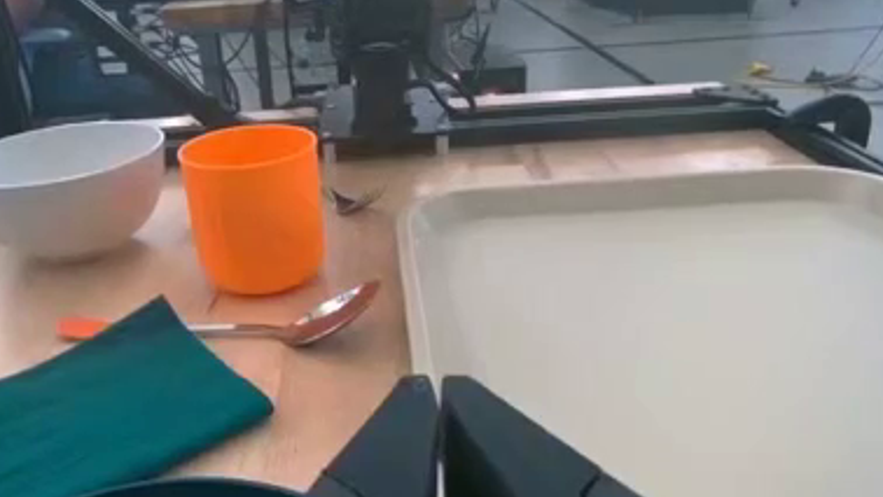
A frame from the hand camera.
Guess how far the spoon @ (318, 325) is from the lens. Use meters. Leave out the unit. 0.421
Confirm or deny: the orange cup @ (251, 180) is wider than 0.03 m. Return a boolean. True
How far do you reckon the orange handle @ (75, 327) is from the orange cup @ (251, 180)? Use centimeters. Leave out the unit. 14.3
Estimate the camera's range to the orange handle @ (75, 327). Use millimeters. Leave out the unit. 460
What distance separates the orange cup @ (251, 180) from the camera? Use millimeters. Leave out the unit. 436
